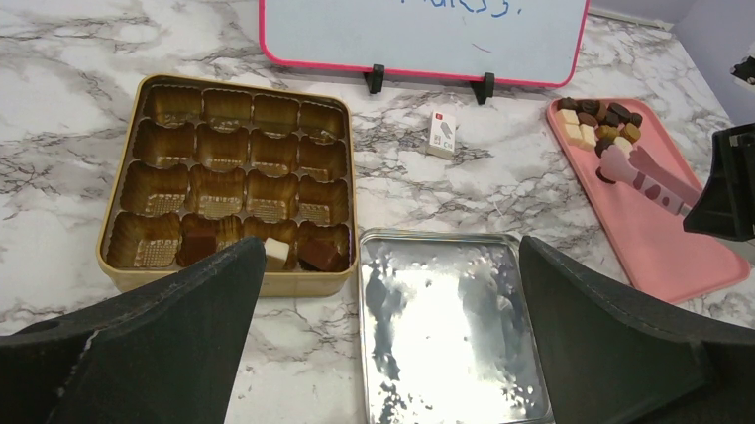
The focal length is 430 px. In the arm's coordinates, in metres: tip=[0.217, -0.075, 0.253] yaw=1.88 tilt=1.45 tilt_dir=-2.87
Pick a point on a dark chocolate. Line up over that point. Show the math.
Dark chocolate: at (198, 246)
Spot straight below the gripper: (303, 370)
Gap right in the picture ≈ -0.093 m
Gap up in the picture ≈ 0.077 m
Picture right, in the arm's axes = (cos(yaw), sin(yaw)) = (cos(1.88), sin(1.88)) = (-0.304, 0.953)
Picture up, in the arm's axes = (-sin(yaw), cos(yaw)) = (-0.953, -0.304)
Move = gap right × picture right + gap up × picture up = -0.093 × (-0.304, 0.953) + 0.077 × (-0.953, -0.304) = (-0.045, -0.112) m
Goal = tip + move = (0.217, -0.075) + (-0.045, -0.112) = (0.172, -0.187) m
Length of the move = √((-0.045)² + (-0.112)²) = 0.121 m
Already lined up (within 0.02 m)? 0.121 ≥ 0.02, so no
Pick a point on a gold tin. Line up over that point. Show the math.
Gold tin: at (236, 166)
Spot straight below the gripper: (303, 370)
Gap right in the picture ≈ -0.084 m
Gap up in the picture ≈ 0.167 m
Picture right, in the arm's axes = (cos(yaw), sin(yaw)) = (cos(1.88), sin(1.88)) = (-0.304, 0.953)
Picture up, in the arm's axes = (-sin(yaw), cos(yaw)) = (-0.953, -0.304)
Move = gap right × picture right + gap up × picture up = -0.084 × (-0.304, 0.953) + 0.167 × (-0.953, -0.304) = (-0.134, -0.131) m
Goal = tip + move = (0.217, -0.075) + (-0.134, -0.131) = (0.083, -0.206) m
Length of the move = √((-0.134)² + (-0.131)²) = 0.187 m
Already lined up (within 0.02 m)? 0.187 ≥ 0.02, so no
